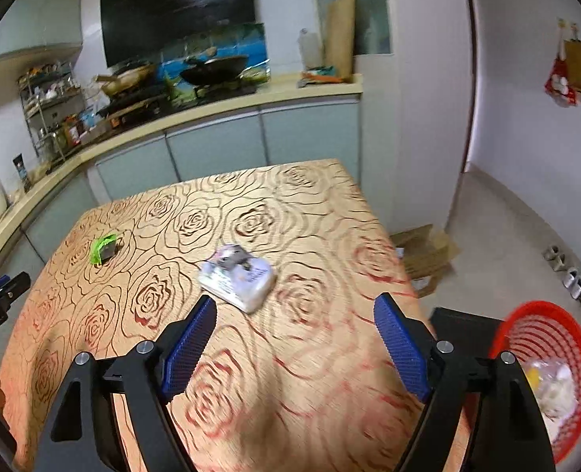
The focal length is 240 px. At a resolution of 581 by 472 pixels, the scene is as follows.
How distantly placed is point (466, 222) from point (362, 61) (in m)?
1.153

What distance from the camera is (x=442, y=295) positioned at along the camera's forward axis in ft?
2.980

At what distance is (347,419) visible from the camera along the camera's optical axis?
0.449 ft

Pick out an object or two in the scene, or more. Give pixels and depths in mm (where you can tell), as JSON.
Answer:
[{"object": "kitchen counter", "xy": [218, 110], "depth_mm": 757}, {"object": "black stool", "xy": [463, 324], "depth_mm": 335}, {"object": "red basket", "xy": [550, 371]}, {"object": "cardboard box", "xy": [424, 252], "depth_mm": 825}]

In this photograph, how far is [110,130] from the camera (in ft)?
3.332

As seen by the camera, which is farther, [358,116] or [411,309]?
[358,116]

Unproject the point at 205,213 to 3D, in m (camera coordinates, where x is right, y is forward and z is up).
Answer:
(-0.135, 0.369, 0.035)

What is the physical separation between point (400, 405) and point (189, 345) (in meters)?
0.157

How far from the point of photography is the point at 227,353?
0.627 feet

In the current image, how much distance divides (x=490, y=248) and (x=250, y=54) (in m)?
1.734

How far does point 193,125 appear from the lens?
0.774 meters

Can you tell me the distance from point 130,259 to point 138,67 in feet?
3.280

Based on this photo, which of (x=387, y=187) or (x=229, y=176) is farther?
(x=387, y=187)

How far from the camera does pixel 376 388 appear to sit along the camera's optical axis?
15.1 centimetres

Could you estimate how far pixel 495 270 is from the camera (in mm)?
933

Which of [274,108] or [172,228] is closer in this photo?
[172,228]

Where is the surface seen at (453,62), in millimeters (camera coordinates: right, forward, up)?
(500, 479, 537)

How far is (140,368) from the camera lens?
0.195 feet
